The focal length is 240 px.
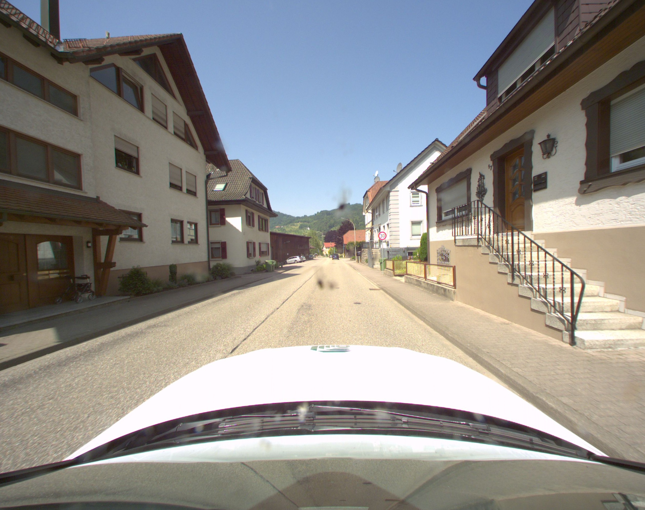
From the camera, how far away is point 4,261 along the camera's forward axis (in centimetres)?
616

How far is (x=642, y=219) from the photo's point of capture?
3.52m

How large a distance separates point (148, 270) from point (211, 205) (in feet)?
38.1

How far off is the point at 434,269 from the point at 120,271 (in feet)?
38.7

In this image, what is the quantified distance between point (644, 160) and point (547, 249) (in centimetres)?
192

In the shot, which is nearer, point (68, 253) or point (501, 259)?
point (501, 259)

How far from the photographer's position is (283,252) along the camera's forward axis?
189ft

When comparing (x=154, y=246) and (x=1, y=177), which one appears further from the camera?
(x=154, y=246)

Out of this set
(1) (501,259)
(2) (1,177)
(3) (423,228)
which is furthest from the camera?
(3) (423,228)

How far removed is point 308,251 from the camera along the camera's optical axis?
77.2 metres

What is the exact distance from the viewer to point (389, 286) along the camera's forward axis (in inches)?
401

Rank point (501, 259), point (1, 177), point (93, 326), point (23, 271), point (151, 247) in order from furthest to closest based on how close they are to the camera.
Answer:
1. point (151, 247)
2. point (23, 271)
3. point (1, 177)
4. point (93, 326)
5. point (501, 259)

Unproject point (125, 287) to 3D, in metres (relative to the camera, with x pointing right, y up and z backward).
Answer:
(-7.39, -1.21, -8.83)

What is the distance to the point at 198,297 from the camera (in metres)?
9.00

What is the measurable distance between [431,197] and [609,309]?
26.8ft

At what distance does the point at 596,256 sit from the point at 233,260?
2184 cm

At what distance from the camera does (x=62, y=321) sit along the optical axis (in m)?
5.85

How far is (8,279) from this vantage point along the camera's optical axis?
6242 mm

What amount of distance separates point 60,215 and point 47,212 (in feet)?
0.91

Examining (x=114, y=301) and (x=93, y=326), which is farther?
(x=114, y=301)

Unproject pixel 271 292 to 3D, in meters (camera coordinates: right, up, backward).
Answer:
(-2.32, -1.60, -10.06)

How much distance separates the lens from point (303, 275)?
704 inches

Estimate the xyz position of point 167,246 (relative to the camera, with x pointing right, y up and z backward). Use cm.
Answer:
(-794, 37, -1205)
